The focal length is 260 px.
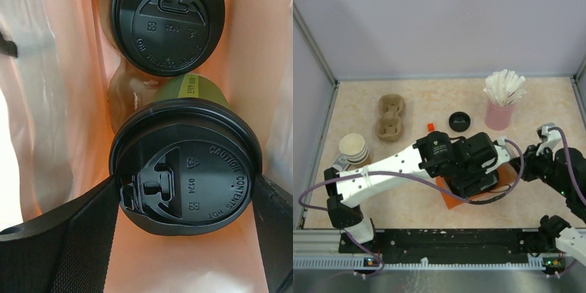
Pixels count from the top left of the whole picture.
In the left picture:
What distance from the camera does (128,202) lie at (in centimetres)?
14.9

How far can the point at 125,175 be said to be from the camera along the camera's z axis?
0.142m

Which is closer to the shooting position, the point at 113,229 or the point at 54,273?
the point at 54,273

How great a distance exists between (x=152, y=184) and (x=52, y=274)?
0.076 m

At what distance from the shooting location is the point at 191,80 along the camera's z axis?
7.26 inches

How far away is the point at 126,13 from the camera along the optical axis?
0.619ft

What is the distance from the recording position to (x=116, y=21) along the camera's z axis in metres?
0.197

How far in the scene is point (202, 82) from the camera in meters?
0.182

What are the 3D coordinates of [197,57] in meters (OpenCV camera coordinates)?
(0.040, -0.070, 0.205)

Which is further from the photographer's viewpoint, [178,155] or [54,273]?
[178,155]

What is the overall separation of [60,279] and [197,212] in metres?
0.087

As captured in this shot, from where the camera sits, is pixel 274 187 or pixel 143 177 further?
pixel 143 177

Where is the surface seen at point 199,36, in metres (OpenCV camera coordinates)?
(0.040, -0.084, 0.197)

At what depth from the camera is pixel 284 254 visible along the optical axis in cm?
9.0

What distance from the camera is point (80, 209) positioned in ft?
0.322

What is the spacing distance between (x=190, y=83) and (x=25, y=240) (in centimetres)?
13.9

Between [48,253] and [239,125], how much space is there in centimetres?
10.0
